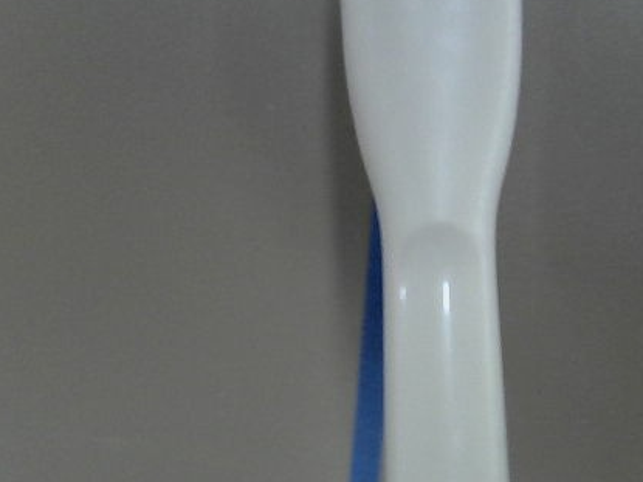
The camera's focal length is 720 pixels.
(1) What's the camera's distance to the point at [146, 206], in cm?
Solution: about 26.1cm
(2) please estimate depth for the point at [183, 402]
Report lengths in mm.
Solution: about 258mm
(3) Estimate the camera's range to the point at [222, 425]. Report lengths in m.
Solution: about 0.254m
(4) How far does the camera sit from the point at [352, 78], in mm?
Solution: about 155mm
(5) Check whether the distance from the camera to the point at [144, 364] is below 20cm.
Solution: no
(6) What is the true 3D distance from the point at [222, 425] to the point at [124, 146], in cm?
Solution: about 10.5cm
